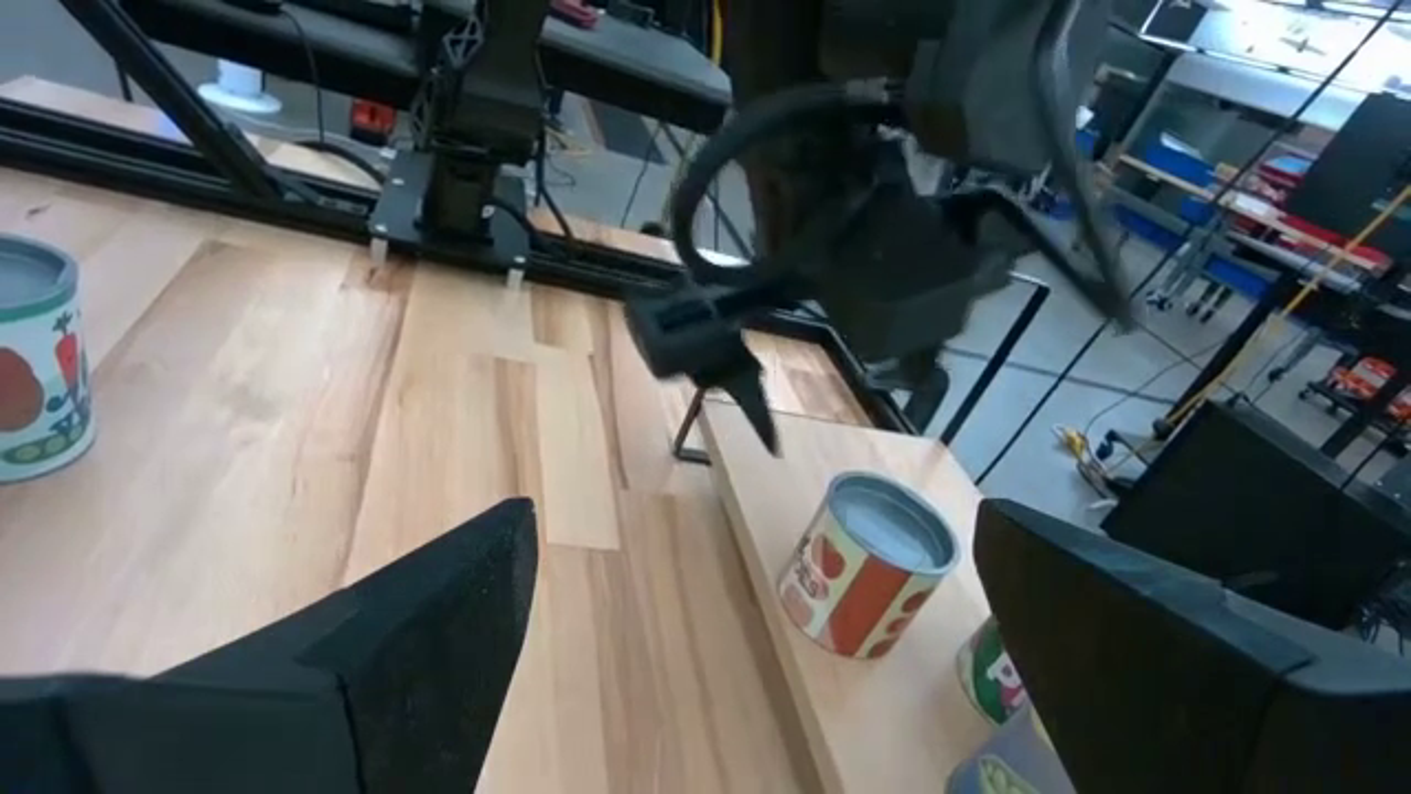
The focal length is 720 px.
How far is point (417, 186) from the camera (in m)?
0.641
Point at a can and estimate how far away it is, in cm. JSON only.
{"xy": [874, 554], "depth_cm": 29.8}
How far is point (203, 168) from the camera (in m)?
0.556
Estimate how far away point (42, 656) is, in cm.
25.3
